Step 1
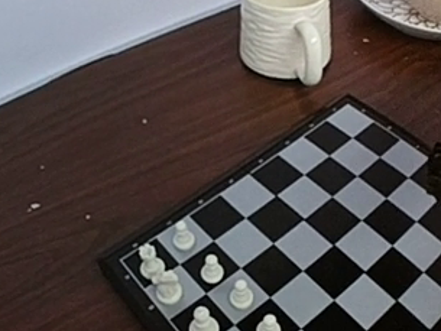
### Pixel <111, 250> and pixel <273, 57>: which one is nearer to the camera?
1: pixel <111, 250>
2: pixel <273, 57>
1: pixel <111, 250>

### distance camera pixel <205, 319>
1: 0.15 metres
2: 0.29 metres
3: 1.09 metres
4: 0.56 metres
2: 0.29 metres

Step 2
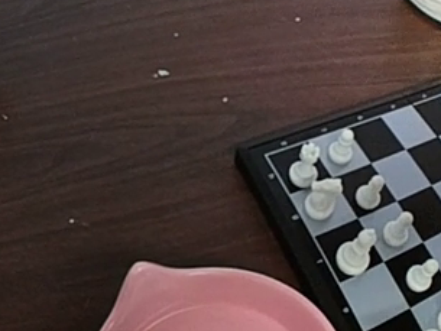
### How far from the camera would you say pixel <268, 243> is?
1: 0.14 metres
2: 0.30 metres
2: 0.30 metres

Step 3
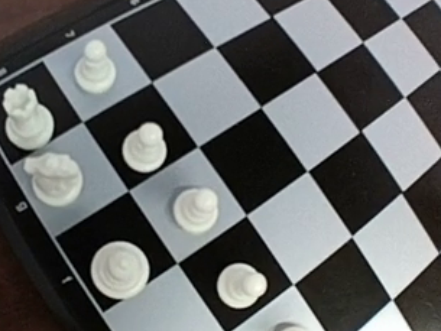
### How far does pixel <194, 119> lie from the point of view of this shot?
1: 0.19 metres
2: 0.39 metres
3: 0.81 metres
1: 0.19 metres

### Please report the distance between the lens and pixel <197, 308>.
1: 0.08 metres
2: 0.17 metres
2: 0.17 metres

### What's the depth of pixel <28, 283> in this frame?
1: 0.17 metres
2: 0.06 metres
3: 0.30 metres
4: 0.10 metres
1: 0.17 metres

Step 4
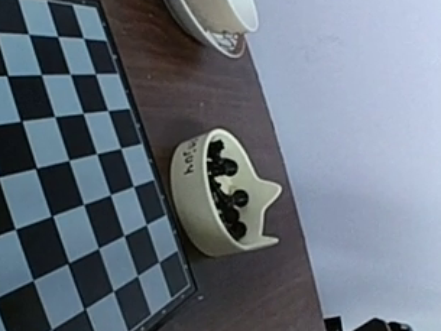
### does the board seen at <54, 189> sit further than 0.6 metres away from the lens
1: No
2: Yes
1: No

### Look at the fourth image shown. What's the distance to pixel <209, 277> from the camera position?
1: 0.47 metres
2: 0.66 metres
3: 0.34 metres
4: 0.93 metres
1: 0.47 metres

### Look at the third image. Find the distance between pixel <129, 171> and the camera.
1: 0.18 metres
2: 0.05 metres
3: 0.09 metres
1: 0.18 metres

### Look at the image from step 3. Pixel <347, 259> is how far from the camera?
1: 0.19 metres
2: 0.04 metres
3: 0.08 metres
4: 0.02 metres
1: 0.19 metres

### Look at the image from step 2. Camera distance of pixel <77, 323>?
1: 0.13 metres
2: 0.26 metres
2: 0.26 metres

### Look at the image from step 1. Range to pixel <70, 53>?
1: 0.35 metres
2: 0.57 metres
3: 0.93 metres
2: 0.57 metres

